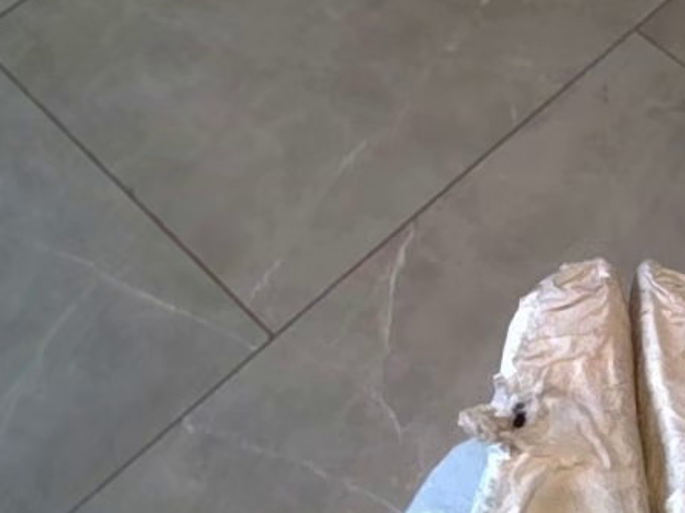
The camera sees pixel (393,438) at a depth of 0.71 metres.
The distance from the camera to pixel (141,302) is 0.80 metres.
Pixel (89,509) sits 0.72 metres from the camera.
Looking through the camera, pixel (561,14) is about 0.87 metres away.
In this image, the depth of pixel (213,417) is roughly 0.74 metres.
